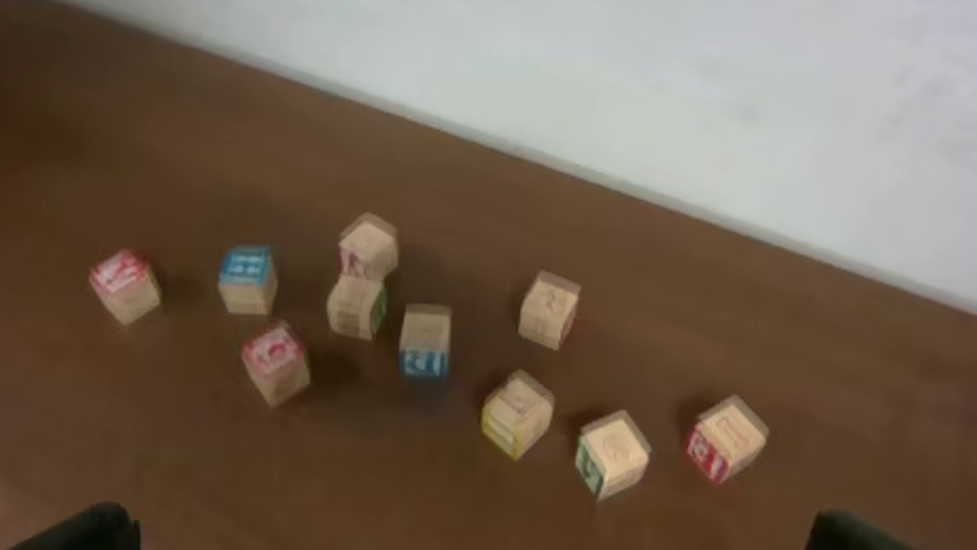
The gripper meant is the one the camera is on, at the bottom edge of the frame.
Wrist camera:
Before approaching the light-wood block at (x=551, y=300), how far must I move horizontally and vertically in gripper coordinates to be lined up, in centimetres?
5.4 centimetres to the right; 12.9 centimetres down

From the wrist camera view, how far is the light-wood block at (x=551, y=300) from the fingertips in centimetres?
About 37.7 centimetres

